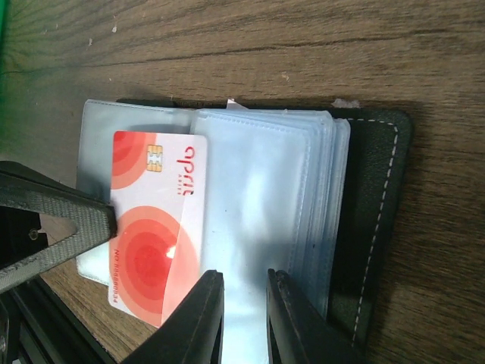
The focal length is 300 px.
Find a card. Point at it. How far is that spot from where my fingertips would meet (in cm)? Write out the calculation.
Where the fingertips would meet: pixel (245, 288), depth: about 9.5 cm
Card: pixel (159, 168), depth: about 12.4 cm
Ahead = object depth - fingertip depth = 12.4 - 9.5 = 2.9 cm
Right of the fingertips: about -3.6 cm
Down from the fingertips: about -4.0 cm
Straight-line distance = sqrt(ahead^2 + right^2 + down^2) = sqrt(2.9^2 + (-3.6)^2 + (-4.0)^2) = 6.1 cm
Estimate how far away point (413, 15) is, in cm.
7.9
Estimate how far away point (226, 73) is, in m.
0.122
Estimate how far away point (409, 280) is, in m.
0.080
